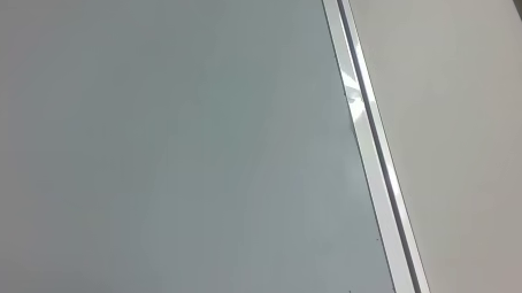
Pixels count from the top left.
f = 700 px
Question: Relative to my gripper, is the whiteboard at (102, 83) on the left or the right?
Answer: left

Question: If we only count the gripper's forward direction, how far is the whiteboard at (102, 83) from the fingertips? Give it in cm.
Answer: ~31.8 cm

